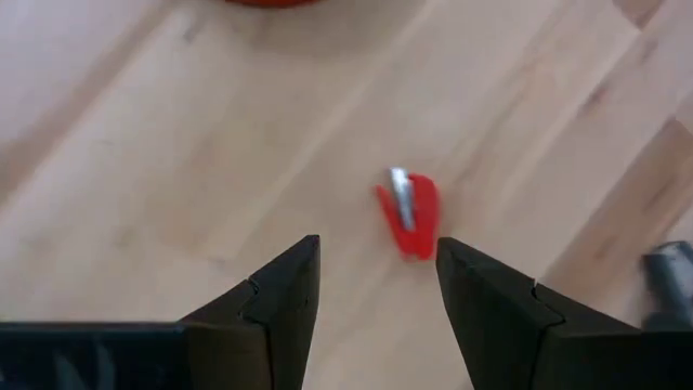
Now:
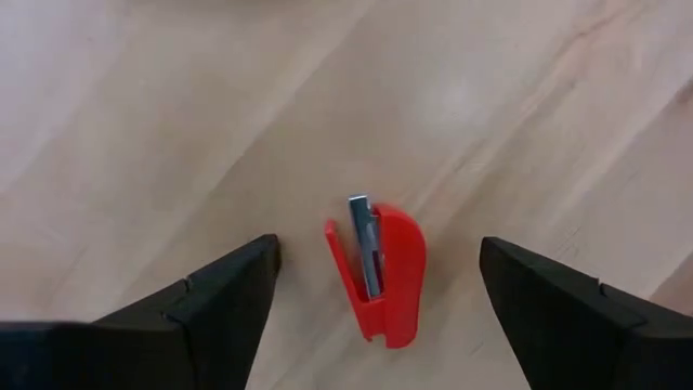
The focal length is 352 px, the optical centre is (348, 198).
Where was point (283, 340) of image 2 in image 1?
[348, 266]
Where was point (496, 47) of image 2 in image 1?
[474, 76]
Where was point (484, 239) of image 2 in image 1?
on the gripper
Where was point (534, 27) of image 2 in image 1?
[496, 64]
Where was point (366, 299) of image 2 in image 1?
[405, 229]
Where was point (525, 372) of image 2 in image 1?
on the gripper
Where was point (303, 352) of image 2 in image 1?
[361, 274]
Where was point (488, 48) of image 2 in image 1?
[470, 77]
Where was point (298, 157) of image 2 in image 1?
[357, 146]
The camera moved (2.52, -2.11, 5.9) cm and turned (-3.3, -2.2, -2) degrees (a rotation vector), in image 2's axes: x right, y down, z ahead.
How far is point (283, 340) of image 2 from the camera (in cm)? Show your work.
Match in image 1: (348, 266)
Lens distortion: small
Corrected for the turn = (348, 266) rotated by (3.3, 2.2, 2) degrees = (359, 245)
Disparity in y = 245 − 340 = -95 px
Pixels from centre = 245 − 198 = 47 px
Depth = (focal length × move down − pixels from centre × move ahead) ÷ disparity = (352 × (-2.11) − 47 × 5.9) ÷ (-95) = (-742.72 − 277.3) ÷ (-95) = -1020.02 ÷ (-95) = 10.7 cm
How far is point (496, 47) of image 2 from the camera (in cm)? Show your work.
Match in image 1: (474, 76)
Lens distortion: small
Corrected for the turn = (474, 76) rotated by (3.3, 2.2, 2) degrees = (497, 56)
Disparity in y = 56 − 47 = 9 px, too small to triangulate
Depth ≈ 9.9 cm
